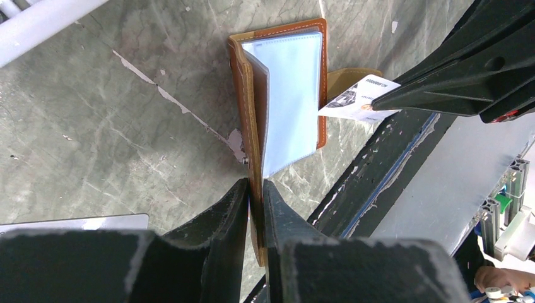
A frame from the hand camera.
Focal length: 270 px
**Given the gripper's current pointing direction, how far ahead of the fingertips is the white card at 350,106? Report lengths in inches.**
3.5in.

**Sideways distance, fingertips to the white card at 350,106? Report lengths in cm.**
Right by 7.3cm.

